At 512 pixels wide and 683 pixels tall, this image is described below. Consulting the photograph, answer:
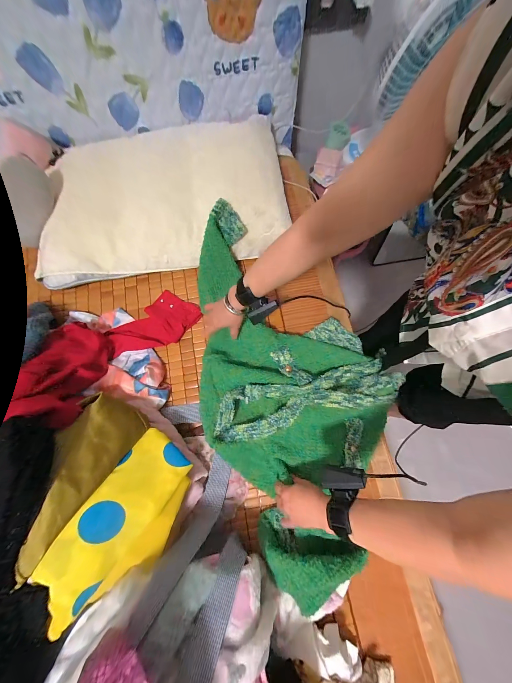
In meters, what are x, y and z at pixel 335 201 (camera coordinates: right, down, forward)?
(0.097, -0.172, 0.281)

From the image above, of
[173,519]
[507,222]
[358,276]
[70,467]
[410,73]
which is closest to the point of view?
[507,222]

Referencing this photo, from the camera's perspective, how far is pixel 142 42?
52.9 cm

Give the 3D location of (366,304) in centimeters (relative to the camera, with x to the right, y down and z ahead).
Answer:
(59.4, -19.8, 123.5)

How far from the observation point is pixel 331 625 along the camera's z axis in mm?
438

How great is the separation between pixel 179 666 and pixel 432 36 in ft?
3.910

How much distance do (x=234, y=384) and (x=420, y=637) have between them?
0.611 m

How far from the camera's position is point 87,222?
601 mm

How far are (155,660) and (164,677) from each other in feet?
0.068

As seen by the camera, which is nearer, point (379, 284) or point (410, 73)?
point (410, 73)

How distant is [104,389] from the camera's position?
53.3 centimetres

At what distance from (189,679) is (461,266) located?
23.11 inches

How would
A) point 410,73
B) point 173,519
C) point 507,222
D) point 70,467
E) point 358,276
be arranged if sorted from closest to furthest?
1. point 507,222
2. point 70,467
3. point 173,519
4. point 410,73
5. point 358,276

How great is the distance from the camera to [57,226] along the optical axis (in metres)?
0.581

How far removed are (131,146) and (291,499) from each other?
3.026 feet

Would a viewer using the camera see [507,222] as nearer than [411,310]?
Yes

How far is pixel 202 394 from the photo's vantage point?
0.534 metres

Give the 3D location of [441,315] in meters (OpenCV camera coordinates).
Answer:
(0.191, -0.026, 0.236)

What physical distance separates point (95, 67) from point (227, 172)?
1.248 ft

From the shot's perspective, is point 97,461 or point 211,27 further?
point 211,27

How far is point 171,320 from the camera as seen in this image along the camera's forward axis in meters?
0.610

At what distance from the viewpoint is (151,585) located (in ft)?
1.167

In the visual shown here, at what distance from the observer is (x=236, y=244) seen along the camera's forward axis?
61.2 centimetres
